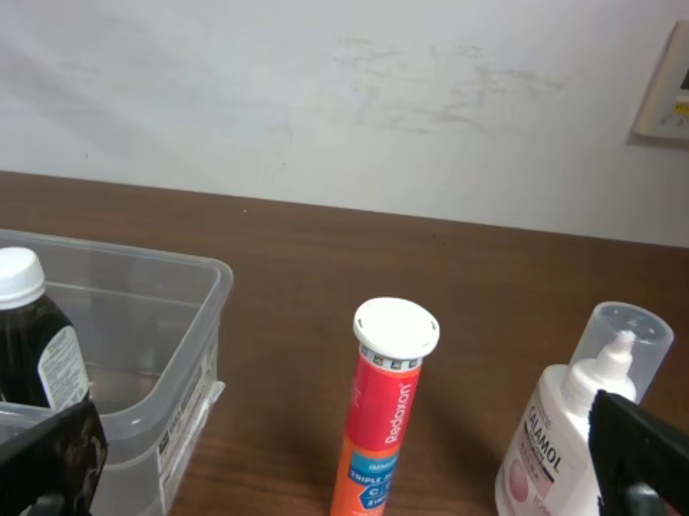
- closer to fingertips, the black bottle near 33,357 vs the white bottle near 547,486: The white bottle
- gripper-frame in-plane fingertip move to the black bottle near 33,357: Left: 157 mm, down: 80 mm
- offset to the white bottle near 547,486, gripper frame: Right: 103 mm, down: 118 mm, forward: 82 mm
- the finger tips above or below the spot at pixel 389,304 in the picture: Below
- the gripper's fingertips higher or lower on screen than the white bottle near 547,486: Higher
